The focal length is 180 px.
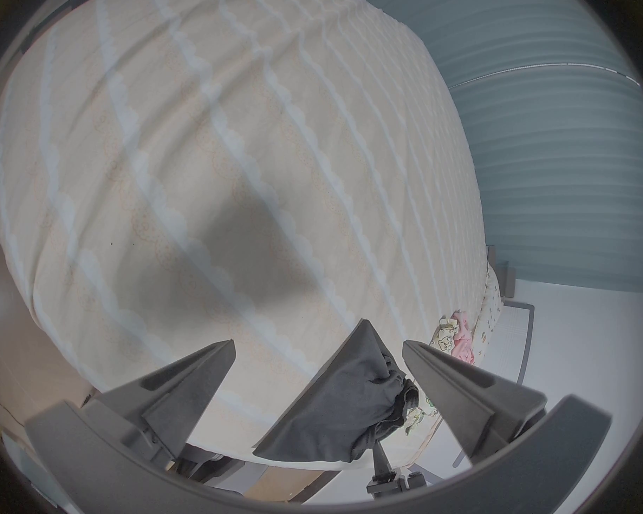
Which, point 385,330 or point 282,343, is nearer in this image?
point 282,343

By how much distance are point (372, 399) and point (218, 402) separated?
226 millimetres

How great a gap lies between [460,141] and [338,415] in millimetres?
1013

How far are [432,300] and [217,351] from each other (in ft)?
1.460

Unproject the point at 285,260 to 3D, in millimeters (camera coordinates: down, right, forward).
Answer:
(3, -33, 163)

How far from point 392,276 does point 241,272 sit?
8.52 inches

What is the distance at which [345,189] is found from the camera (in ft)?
0.655

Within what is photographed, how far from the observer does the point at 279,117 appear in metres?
0.146

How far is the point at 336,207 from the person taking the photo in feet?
0.636

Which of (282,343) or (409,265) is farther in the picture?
(409,265)

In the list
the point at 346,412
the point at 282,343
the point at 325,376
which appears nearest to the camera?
the point at 282,343

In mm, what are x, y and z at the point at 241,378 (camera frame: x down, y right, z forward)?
(113, -73, 142)

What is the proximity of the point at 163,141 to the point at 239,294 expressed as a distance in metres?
0.135

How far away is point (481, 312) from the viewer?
89.7cm

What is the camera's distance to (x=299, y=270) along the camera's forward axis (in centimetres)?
17.3

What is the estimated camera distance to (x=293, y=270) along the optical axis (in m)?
0.169

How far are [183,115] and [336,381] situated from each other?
30.5cm

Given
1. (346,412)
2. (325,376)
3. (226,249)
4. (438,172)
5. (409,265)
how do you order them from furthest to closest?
(438,172)
(409,265)
(346,412)
(325,376)
(226,249)

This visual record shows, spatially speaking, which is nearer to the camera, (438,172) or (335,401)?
(335,401)

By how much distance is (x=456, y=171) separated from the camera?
50.3 cm

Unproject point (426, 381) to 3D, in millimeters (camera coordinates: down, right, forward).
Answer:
(58, 50, 68)

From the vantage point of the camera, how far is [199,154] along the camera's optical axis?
11.1cm

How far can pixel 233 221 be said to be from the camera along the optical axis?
0.133m
